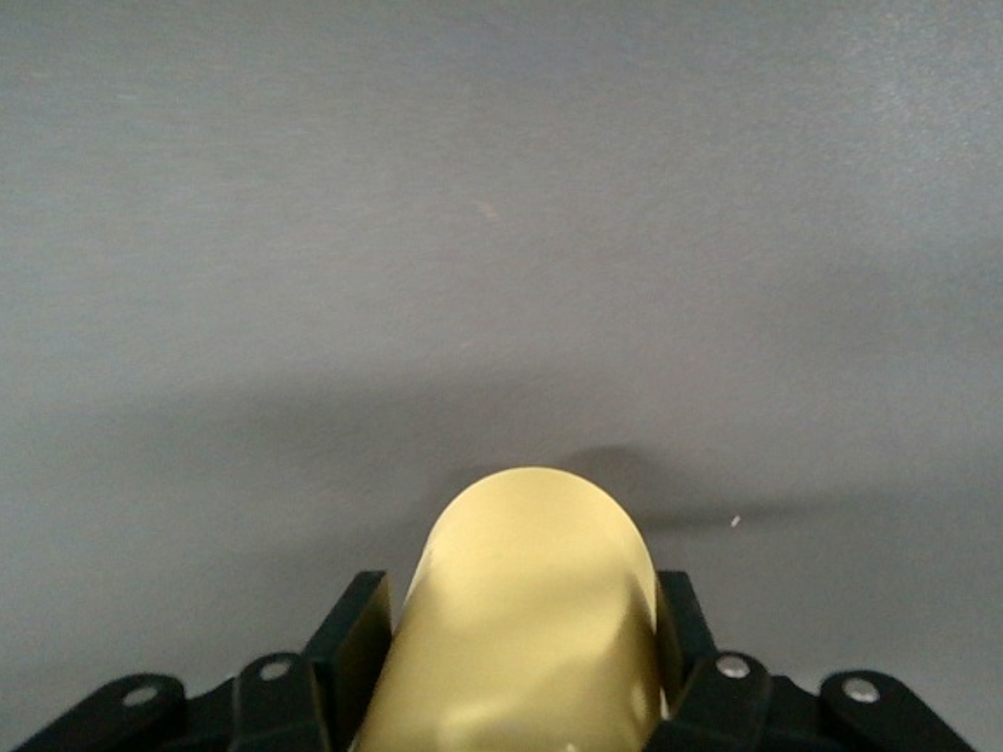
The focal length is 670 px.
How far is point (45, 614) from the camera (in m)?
0.238
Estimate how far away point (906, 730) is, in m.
0.096
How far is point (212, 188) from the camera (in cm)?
20.3
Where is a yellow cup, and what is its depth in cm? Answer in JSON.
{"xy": [518, 683], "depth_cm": 11.1}
